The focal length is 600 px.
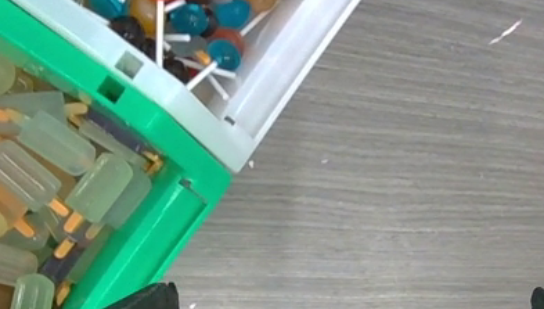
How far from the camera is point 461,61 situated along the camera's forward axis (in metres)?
0.32

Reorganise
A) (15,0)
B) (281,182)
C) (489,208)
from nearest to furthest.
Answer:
(15,0) < (281,182) < (489,208)

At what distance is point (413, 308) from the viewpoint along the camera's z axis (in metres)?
0.32

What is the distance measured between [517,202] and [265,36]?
0.17 metres

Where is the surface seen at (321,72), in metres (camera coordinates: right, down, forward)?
(0.026, -0.040, 0.304)

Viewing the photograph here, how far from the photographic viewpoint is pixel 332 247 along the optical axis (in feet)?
1.00

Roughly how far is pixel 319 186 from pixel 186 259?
0.07 metres

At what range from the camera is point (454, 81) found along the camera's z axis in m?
0.32

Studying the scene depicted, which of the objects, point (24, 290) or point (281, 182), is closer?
point (24, 290)

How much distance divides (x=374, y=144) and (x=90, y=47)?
6.11 inches

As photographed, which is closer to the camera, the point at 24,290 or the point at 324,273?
the point at 24,290

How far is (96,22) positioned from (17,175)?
3.08 inches

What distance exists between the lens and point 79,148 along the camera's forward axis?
25.2 centimetres

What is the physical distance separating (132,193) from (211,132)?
49 mm

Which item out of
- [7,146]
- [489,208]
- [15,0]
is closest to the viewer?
[15,0]

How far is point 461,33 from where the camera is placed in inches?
12.67

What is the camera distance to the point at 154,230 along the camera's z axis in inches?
9.54

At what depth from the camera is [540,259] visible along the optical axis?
1.097 feet

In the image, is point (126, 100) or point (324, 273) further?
point (324, 273)

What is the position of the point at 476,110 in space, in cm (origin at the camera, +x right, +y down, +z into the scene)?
(11.4, -2.5, 32.4)

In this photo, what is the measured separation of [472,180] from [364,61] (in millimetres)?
90

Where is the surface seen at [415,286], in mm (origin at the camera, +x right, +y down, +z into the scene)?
(79, 72, 316)

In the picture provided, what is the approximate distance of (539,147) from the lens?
0.33 metres
